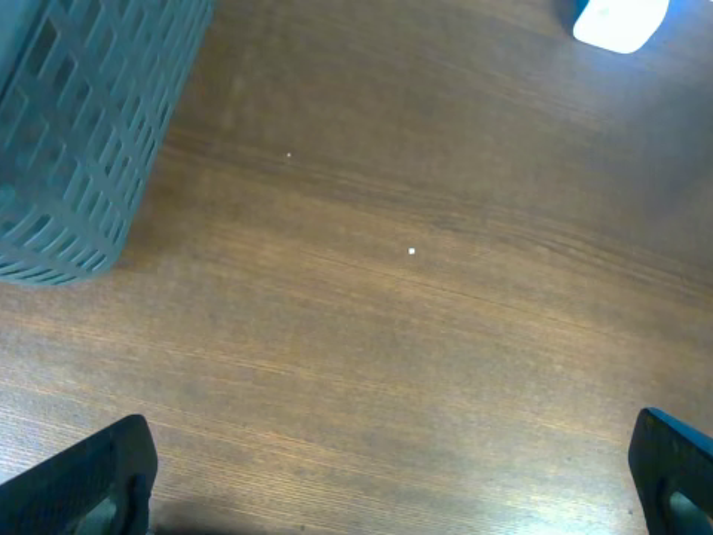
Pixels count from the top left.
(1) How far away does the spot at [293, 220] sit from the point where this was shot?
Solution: It's roughly 18.2 inches from the lens.
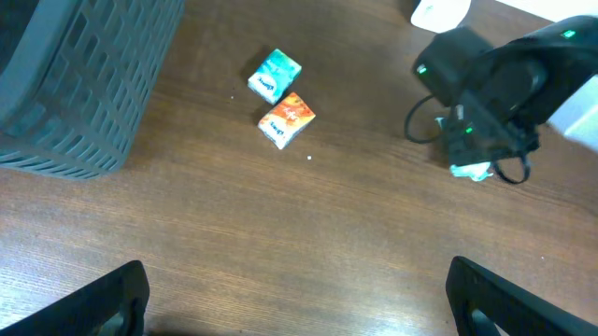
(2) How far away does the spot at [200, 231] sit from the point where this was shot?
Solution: It's roughly 16.4 inches from the lens.
